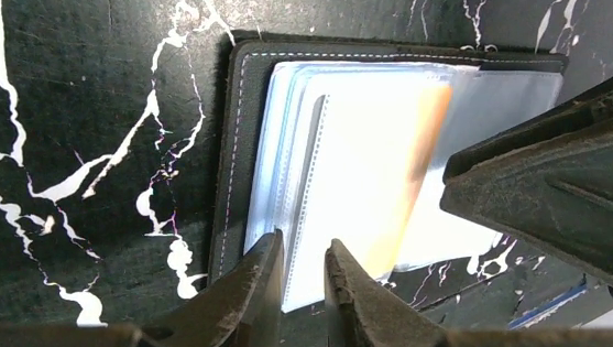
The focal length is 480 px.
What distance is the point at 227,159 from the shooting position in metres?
0.149

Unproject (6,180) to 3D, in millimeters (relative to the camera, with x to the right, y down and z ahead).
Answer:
(-78, 2, 123)

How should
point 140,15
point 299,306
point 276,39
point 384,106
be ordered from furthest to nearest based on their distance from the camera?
point 299,306 → point 384,106 → point 276,39 → point 140,15

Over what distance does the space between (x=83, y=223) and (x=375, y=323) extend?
99 millimetres

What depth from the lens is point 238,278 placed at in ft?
0.338

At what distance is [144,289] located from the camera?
0.163m

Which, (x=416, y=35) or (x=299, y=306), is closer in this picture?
(x=416, y=35)

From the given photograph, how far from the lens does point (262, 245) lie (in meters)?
0.130

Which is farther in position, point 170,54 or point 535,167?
point 535,167

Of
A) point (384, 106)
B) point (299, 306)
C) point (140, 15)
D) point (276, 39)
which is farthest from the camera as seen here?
point (299, 306)

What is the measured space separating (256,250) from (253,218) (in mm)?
38

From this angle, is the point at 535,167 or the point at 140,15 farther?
the point at 535,167

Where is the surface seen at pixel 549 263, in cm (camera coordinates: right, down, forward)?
(16.9, 6.2, 32.6)

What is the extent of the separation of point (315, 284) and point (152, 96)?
3.85 inches

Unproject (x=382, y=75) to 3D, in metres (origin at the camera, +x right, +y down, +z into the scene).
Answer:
(0.025, -0.032, 0.156)

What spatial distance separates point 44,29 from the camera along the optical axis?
0.362 feet

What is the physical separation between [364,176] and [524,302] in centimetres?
23.3

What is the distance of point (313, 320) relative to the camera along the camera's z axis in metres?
0.220

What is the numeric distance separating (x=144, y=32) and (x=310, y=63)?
48mm

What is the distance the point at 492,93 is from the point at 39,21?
0.159 meters

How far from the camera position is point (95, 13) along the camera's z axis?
0.114 m

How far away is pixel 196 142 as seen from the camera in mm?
144

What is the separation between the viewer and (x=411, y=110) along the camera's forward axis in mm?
169
